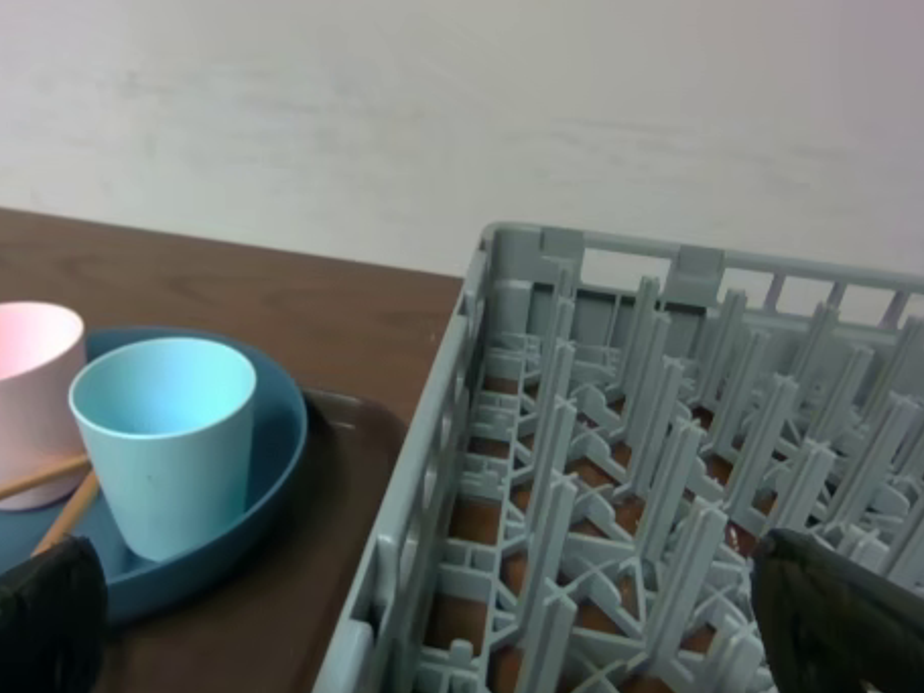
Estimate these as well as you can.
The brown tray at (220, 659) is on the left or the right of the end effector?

Left!

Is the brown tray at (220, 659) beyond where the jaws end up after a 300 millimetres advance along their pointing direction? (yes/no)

No.

